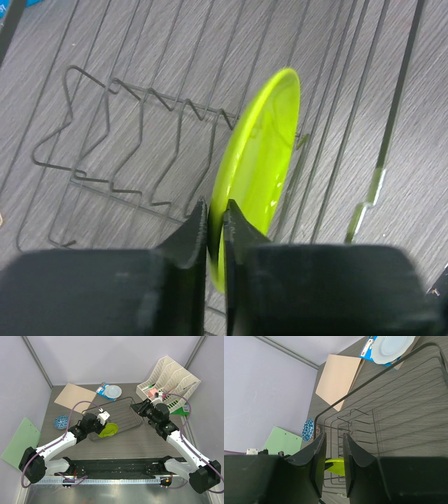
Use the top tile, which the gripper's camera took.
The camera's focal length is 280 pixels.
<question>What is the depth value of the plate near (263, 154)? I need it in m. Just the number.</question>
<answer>0.207</answer>
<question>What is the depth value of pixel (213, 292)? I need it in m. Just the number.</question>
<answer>0.261</answer>
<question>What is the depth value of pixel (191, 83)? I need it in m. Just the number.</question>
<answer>0.286</answer>
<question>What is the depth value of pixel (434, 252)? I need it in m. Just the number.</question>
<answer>0.246</answer>
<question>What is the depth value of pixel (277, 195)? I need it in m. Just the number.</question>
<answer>0.241</answer>
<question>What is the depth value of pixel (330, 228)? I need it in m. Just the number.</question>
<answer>0.257</answer>
